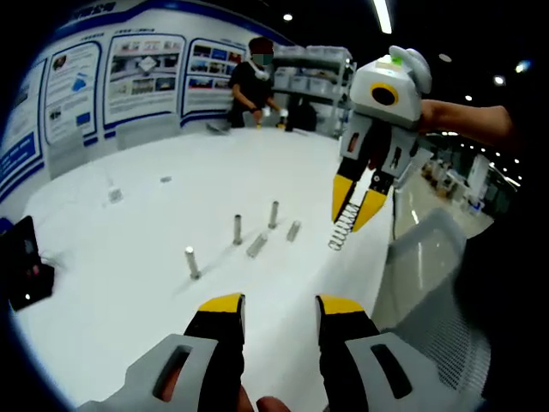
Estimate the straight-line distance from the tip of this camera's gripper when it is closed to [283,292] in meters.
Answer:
0.147

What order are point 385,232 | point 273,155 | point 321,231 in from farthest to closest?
point 273,155, point 385,232, point 321,231

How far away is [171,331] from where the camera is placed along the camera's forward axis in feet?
0.527

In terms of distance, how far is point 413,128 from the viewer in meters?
0.138

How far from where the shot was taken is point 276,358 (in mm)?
163

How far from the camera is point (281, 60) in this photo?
2.100 m

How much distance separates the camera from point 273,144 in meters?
0.982

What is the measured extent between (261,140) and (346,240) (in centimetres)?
86.8

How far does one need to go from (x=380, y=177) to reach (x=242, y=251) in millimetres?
241

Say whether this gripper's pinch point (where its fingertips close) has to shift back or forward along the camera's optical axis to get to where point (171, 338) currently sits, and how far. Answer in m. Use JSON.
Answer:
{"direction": "back", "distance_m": 0.066}

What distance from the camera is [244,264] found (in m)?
0.280

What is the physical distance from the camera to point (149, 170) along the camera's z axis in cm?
50.5

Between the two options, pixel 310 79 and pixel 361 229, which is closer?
pixel 361 229

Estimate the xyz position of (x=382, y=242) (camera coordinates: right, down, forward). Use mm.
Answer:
(252, 77, 382)

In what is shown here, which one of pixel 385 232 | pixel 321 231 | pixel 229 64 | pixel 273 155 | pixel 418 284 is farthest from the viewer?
pixel 229 64

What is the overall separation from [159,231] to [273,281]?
23.5cm

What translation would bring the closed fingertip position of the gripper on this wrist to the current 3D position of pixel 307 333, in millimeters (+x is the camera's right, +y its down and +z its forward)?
(36, 102, 80)

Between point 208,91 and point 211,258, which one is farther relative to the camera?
point 208,91

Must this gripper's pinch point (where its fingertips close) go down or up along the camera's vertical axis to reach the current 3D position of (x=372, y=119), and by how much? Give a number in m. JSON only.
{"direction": "up", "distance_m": 0.158}

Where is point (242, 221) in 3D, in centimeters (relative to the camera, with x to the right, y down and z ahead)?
(-7.3, 2.2, 37.4)

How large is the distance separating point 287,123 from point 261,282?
1.539 m

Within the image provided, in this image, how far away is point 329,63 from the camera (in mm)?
1769

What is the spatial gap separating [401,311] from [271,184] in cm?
46.4

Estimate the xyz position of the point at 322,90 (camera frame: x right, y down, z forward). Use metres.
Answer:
(0.629, -1.649, 2.064)

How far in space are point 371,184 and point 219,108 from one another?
269.3cm

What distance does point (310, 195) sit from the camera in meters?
0.520

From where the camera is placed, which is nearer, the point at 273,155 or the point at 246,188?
the point at 246,188
